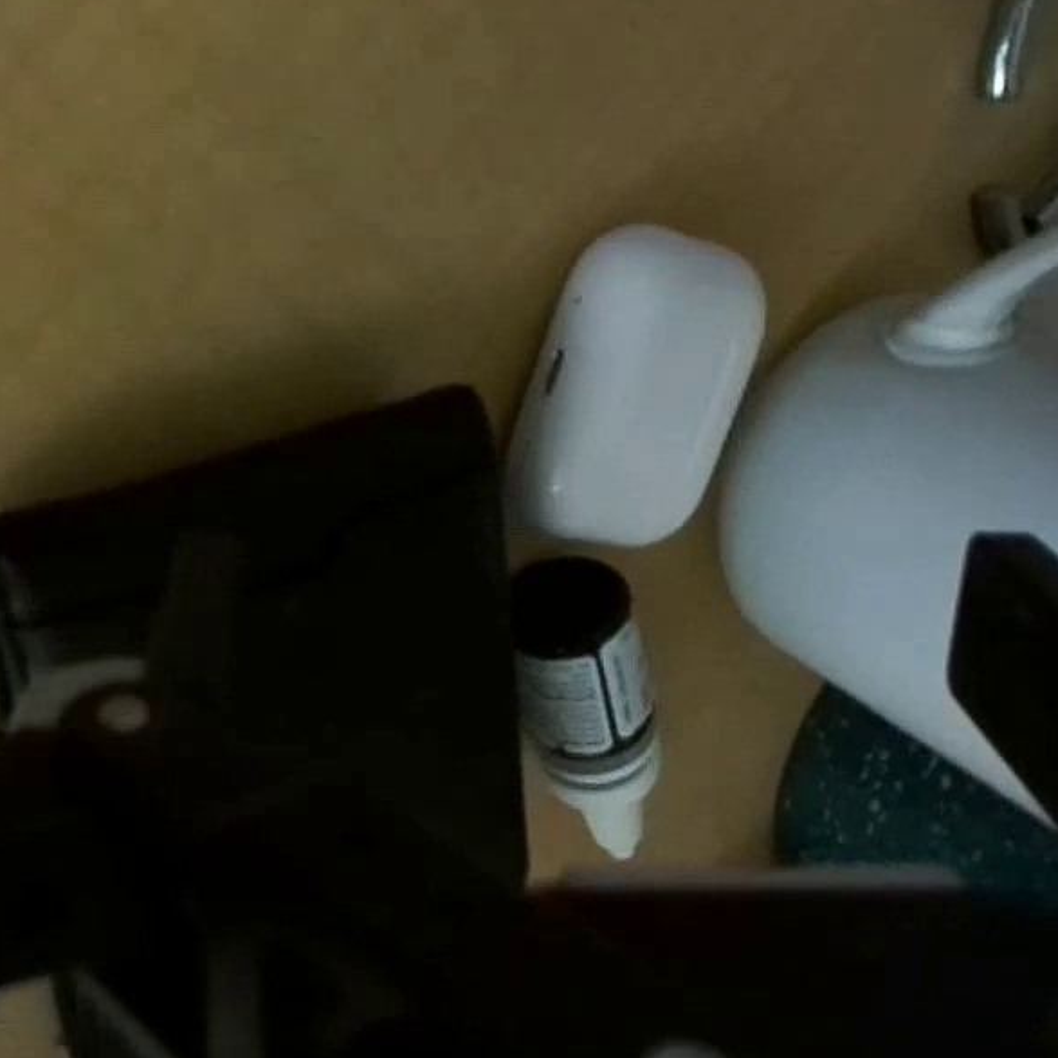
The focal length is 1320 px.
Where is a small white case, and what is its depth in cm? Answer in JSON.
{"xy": [653, 341], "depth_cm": 24.8}
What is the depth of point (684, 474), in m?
0.261
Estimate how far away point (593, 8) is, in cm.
23.9
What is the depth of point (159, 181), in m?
0.203
